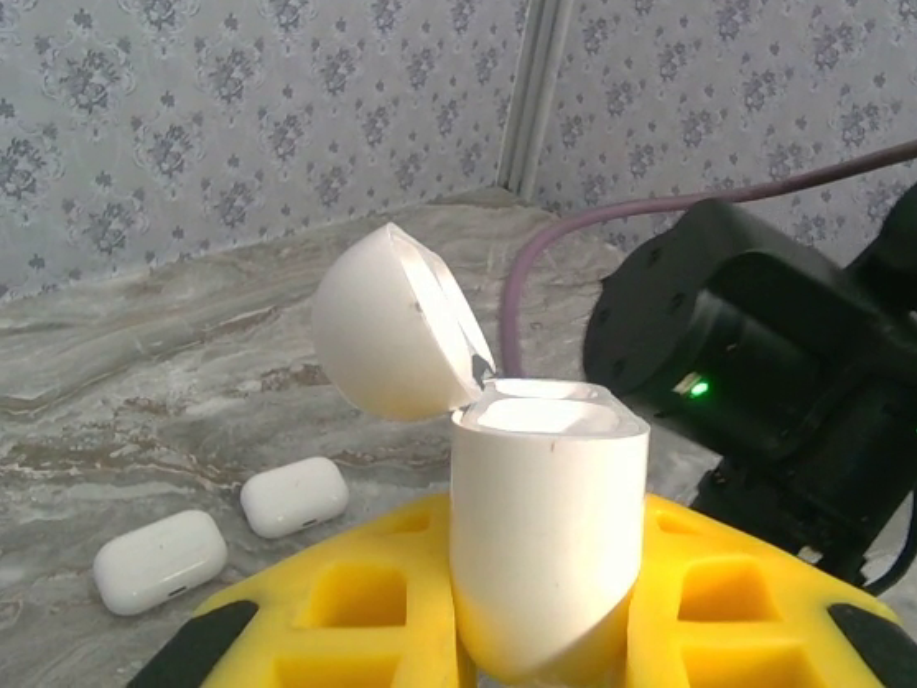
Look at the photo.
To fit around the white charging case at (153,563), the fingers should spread 4.1 cm.
